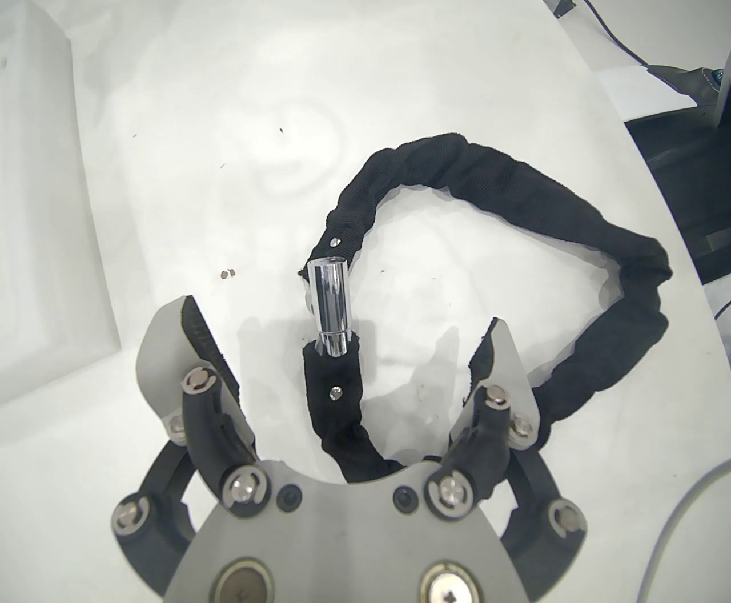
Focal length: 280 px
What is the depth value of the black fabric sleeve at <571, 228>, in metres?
Around 0.149 metres.
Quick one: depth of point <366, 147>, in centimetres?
Around 17.8 centimetres.
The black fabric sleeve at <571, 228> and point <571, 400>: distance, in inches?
Around 3.7 inches.
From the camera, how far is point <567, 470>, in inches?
Around 5.6 inches.
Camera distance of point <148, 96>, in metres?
Around 0.195 metres.
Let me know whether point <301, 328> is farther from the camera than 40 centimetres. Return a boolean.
False
